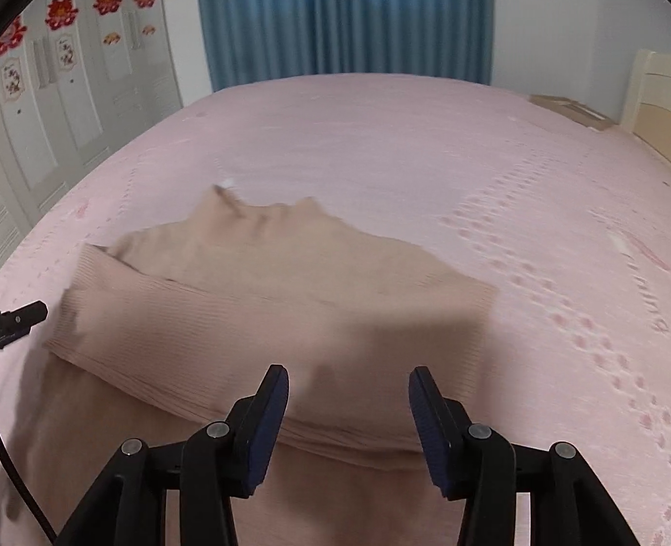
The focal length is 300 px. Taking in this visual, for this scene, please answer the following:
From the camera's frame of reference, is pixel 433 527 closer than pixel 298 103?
Yes

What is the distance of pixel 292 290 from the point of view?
232 millimetres

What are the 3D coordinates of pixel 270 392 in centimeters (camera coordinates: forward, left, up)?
(9.5, 2.3, -4.0)

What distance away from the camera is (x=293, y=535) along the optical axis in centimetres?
10.7

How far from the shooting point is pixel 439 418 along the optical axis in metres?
0.078

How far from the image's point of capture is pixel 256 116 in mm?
666

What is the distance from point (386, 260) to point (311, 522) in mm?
200

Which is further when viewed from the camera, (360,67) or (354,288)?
(360,67)

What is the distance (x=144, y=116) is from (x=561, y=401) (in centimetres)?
239.0

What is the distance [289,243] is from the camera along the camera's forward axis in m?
0.278

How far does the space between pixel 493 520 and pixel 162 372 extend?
19.4cm

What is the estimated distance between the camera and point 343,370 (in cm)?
16.0

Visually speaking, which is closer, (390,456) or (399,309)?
(390,456)

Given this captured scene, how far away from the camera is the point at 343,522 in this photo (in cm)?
11.4

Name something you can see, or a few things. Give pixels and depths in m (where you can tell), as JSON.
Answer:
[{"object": "beige ribbed sweater", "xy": [265, 316], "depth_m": 0.192}, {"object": "white wardrobe", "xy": [64, 76]}, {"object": "pink bedspread", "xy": [441, 169], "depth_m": 0.376}, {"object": "blue curtain", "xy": [343, 17]}]

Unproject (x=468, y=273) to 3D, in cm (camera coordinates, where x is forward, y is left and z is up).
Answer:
(23.6, -11.1, 0.1)

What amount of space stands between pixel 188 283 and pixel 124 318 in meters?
0.068

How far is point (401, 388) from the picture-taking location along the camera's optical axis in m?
0.150
